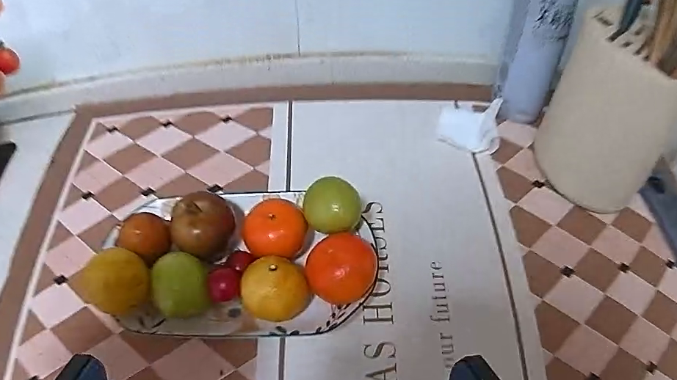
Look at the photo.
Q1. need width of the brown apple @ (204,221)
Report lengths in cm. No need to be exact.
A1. 6 centimetres

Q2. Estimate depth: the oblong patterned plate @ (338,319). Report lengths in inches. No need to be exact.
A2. 15 inches

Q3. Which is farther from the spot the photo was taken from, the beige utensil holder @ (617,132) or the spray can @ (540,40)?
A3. the spray can

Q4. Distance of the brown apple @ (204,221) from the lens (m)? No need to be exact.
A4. 0.42 metres

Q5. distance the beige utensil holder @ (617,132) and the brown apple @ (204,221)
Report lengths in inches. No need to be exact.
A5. 17 inches

